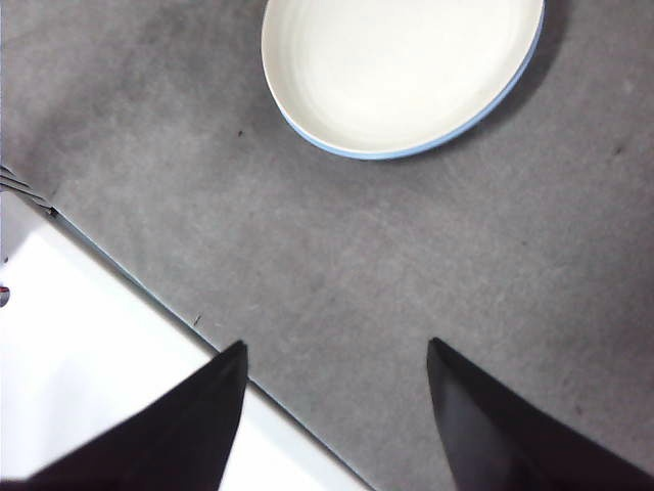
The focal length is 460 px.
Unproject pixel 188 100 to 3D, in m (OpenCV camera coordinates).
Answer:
(-0.134, -0.131, 0.421)

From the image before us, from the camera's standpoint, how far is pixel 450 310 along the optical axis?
0.296 metres

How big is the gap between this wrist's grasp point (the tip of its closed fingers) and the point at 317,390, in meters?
0.204

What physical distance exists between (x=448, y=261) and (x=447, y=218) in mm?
30

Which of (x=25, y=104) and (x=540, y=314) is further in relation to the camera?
(x=25, y=104)

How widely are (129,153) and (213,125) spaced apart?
0.301ft

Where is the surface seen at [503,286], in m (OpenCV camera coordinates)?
(0.104, 0.027, 0.287)

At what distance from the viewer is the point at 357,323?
316mm

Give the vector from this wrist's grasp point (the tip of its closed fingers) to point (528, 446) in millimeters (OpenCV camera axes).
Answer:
(30, 2, -50)

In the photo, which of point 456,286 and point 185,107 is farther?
point 185,107

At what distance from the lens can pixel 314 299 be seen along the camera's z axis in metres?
0.331

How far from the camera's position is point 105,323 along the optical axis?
392 mm

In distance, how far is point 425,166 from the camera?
325 mm

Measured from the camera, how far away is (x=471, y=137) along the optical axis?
0.317m

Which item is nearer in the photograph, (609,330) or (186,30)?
(609,330)

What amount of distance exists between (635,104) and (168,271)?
0.355 metres

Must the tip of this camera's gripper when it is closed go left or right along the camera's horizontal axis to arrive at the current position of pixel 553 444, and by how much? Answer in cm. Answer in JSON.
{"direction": "right", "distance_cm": 3.4}

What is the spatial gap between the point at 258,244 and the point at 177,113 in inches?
6.30

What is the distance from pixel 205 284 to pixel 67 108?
0.270 m

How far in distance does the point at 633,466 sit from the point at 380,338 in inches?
9.49

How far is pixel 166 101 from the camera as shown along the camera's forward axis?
0.431 m

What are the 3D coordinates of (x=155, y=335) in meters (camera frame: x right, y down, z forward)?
(-0.144, 0.073, 0.371)

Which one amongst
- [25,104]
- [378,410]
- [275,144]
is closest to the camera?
[378,410]

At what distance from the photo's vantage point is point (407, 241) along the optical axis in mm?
317

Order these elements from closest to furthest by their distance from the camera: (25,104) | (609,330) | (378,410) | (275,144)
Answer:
1. (609,330)
2. (378,410)
3. (275,144)
4. (25,104)

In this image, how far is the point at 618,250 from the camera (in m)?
0.269

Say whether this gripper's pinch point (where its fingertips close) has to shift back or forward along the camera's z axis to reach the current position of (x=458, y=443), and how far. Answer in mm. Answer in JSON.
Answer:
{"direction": "back", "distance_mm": 25}
